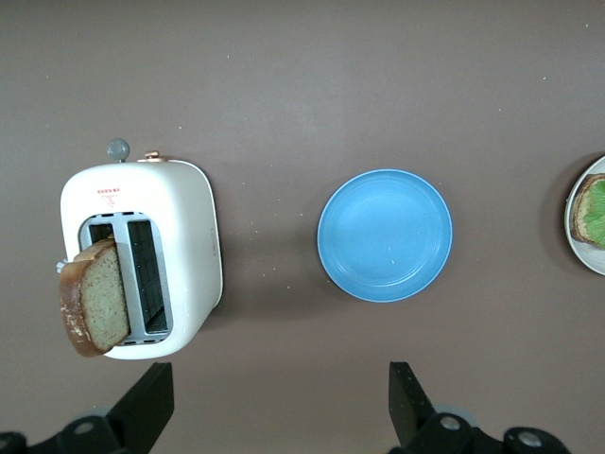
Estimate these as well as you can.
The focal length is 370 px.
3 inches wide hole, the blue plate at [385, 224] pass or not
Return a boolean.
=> False
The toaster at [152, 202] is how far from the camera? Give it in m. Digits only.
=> 0.386
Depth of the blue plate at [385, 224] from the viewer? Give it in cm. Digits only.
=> 55.0
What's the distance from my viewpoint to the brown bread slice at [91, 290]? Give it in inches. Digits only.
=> 13.6
